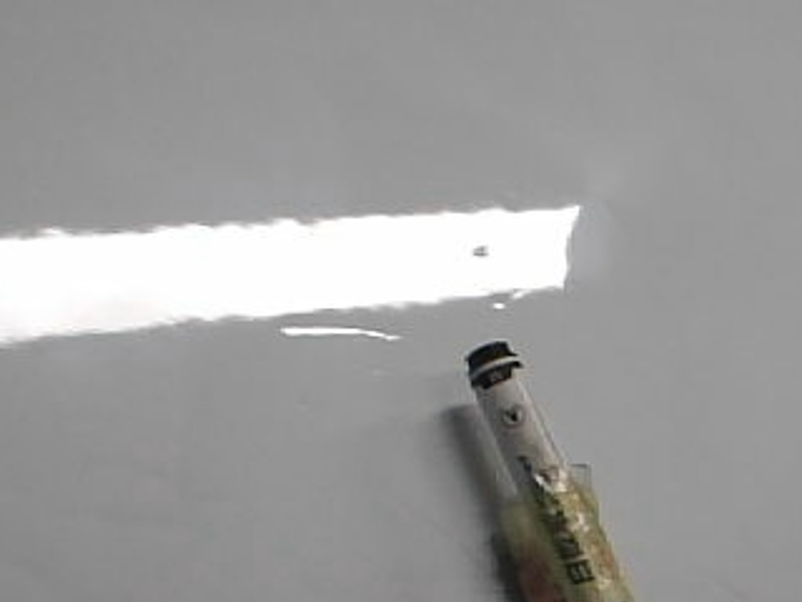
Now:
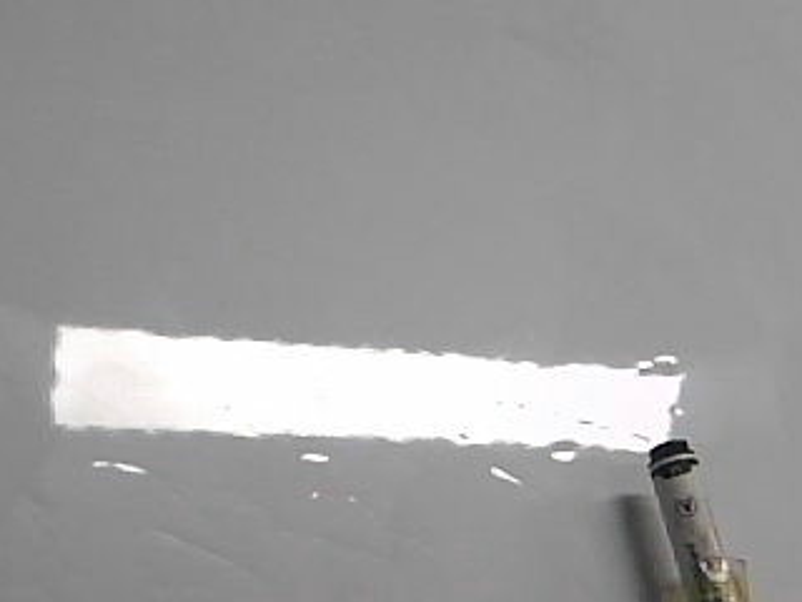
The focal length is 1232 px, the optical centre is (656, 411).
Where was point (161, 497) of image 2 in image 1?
out of view
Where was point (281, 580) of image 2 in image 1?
[56, 573]
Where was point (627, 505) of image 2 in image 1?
[452, 417]
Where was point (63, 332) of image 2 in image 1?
out of view
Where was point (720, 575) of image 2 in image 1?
[559, 486]
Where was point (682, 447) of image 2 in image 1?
[502, 350]
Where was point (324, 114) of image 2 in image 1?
[28, 14]
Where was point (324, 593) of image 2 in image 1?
[110, 578]
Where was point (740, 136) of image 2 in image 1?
out of view
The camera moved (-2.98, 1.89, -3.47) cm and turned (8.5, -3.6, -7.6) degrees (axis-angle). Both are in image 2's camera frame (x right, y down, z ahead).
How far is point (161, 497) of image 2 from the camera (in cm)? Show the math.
In image 1: out of view, so can't triangulate
Depth by eye ≈ 32.2 cm
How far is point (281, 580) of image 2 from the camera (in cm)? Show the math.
In image 1: (56, 573)
Lens distortion: small
Without the rotation = (56, 573) rotated by (-8.5, 3.6, 7.6) degrees = (107, 679)
Parallax in x = 107 - 281 = -174 px
Pixels from centre = 107 - 656 = -549 px
Depth = (focal length · move right - pixels from centre · move ahead) / parallax = (1232 · (-2.98) - (-549) · (-3.47)) / (-174) = (-3671.36 - 1905.03) / (-174) = -5576.39 / (-174) = 32.0 cm
